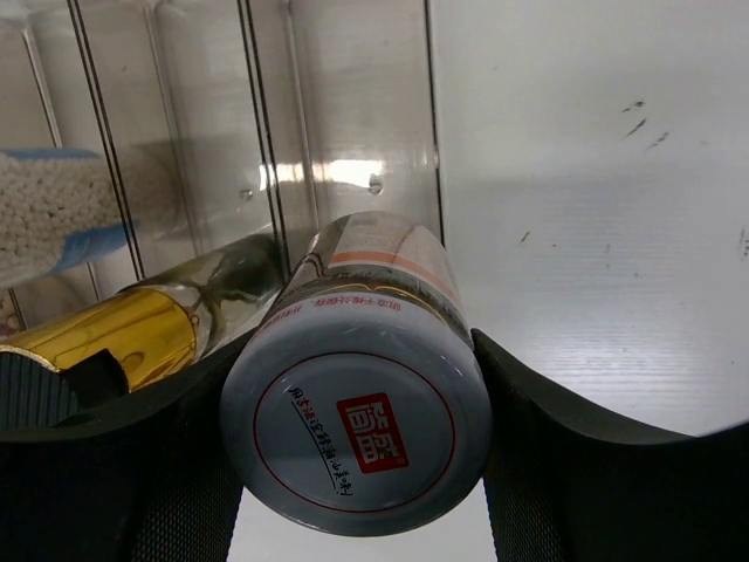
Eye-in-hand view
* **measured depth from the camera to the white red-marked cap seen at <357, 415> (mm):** 98
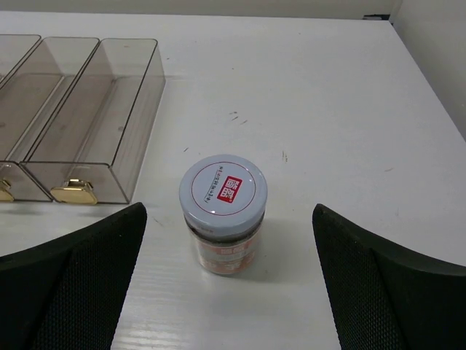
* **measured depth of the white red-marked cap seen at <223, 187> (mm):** 195
